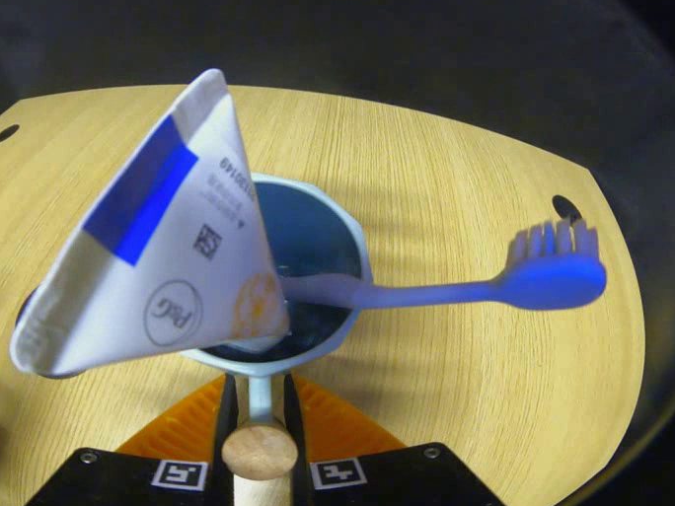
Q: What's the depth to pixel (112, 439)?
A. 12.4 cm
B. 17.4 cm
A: A
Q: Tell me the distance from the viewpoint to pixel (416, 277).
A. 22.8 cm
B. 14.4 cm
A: A
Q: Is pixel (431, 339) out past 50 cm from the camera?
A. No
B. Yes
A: A
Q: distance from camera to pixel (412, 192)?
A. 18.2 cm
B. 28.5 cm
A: B
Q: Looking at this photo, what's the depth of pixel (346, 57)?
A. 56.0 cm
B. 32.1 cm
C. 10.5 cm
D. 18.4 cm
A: B
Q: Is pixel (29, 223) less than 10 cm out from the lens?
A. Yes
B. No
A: B
